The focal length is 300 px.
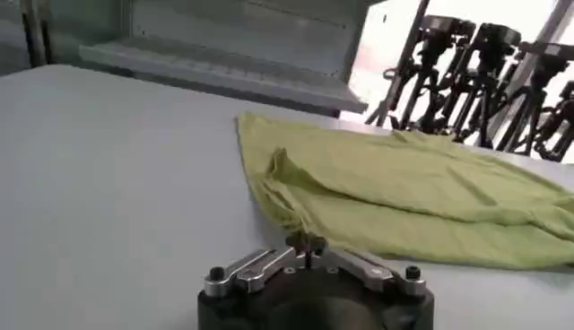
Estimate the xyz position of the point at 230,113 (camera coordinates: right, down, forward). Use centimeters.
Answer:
(-8.8, -8.5, 45.3)

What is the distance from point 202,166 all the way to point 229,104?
21.8 cm

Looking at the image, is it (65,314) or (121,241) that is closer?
(65,314)

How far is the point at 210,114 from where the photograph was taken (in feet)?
1.414

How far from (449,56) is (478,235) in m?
1.014

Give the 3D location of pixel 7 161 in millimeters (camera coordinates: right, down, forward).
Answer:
(-227, -6, 239)

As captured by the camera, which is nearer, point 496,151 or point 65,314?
point 65,314

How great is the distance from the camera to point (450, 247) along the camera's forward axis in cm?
27.2

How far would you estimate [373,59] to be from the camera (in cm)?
133.2

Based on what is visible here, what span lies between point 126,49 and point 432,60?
41.72 inches

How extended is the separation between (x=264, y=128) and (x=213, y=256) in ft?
0.842

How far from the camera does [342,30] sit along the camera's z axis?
1.208 metres

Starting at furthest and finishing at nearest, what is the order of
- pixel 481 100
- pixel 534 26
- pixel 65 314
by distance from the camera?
pixel 534 26, pixel 481 100, pixel 65 314

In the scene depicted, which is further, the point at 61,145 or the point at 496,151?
the point at 496,151

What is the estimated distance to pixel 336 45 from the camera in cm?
123.2

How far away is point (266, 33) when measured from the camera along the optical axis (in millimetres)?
1185

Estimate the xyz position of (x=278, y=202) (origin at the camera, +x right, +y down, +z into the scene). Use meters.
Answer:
(-0.008, 0.030, 0.267)

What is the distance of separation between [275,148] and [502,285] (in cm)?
26.5

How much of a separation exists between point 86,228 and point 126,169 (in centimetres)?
7.9

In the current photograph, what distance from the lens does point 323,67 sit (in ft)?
4.164

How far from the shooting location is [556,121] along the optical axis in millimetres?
1216

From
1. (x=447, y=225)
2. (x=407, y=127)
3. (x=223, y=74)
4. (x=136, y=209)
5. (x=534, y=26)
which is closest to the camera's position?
(x=136, y=209)

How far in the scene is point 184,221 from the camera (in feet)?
0.736
